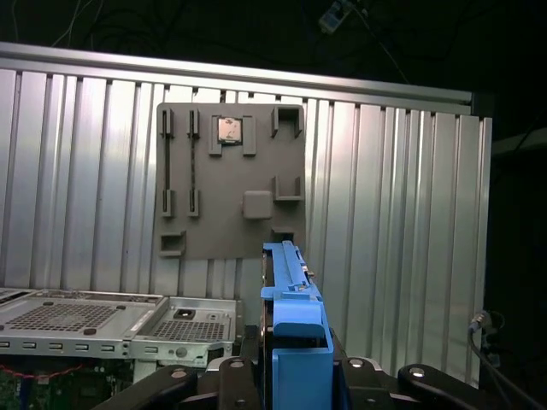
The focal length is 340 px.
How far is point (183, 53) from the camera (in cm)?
131.9
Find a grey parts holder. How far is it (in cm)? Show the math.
Location: (231, 174)
Edges: (229, 104), (229, 257)
Span in the image = 257 - 104 = 153 px
Physical span ≈ 21.6 cm
Depth = focal length × physical span / span in the image = 340 × 21.6 / 153 = 48.0 cm
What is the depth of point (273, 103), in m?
0.489
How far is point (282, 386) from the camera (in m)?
0.112
